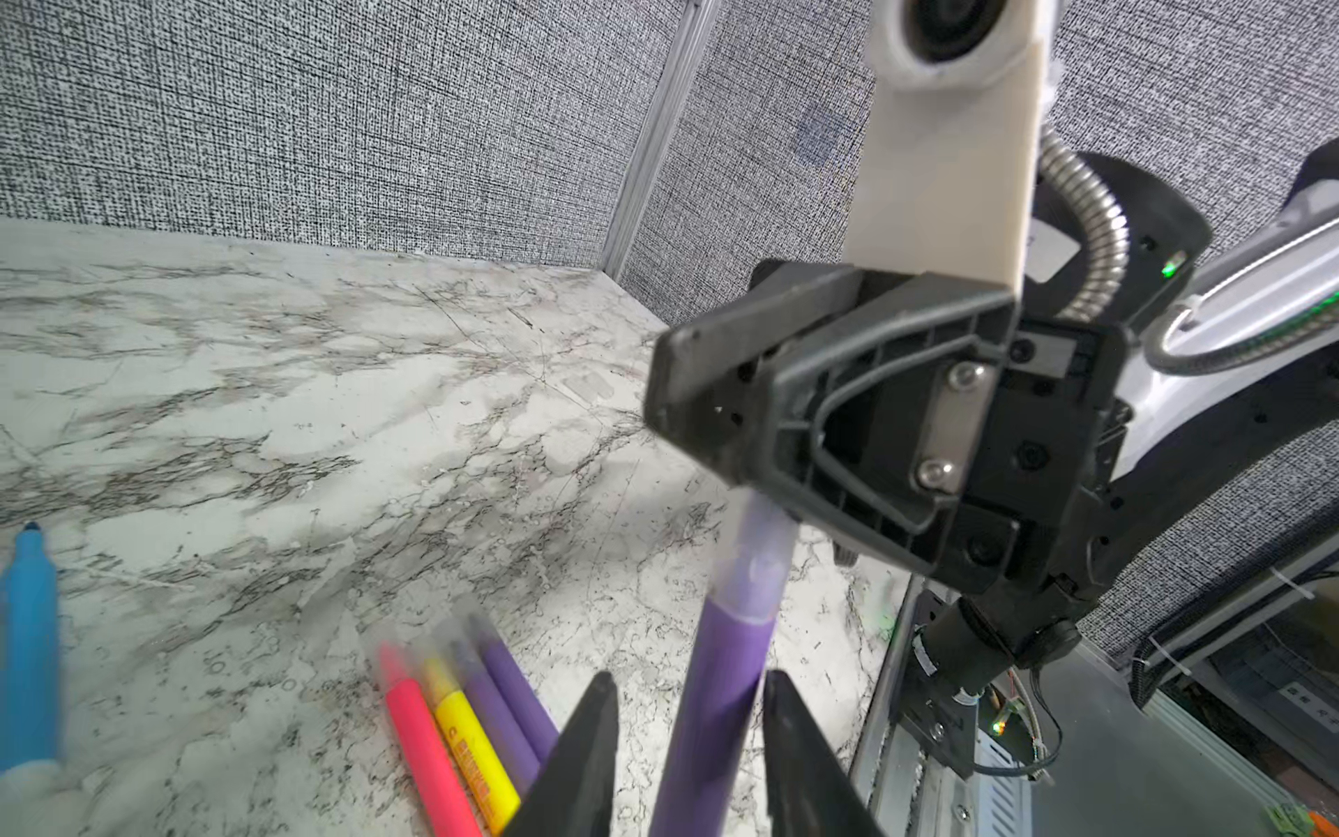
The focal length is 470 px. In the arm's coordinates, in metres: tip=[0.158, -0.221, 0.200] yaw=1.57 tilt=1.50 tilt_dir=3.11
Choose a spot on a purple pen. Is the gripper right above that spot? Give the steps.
Purple pen: at (714, 695)
Where the gripper would land: (685, 690)
Error right in the image ≈ 0.001 m
Error up in the image ≈ -0.007 m
Image right, in the arm's axes = (cos(yaw), sin(yaw)) = (cos(1.57), sin(1.57)) = (0.001, 1.000)
Image up, in the arm's axes = (-sin(yaw), cos(yaw)) = (-1.000, 0.001)
Move = error right * image right + error up * image up = 0.001 * (0.001, 1.000) + (-0.007) * (-1.000, 0.001) = (0.007, 0.001) m
Target = tip + move = (0.158, -0.221) + (0.007, 0.001) = (0.165, -0.220) m
Length of the move = sqrt(0.007^2 + 0.001^2) = 0.007 m
Lined up (within 0.02 m)? 0.007 < 0.02, so yes
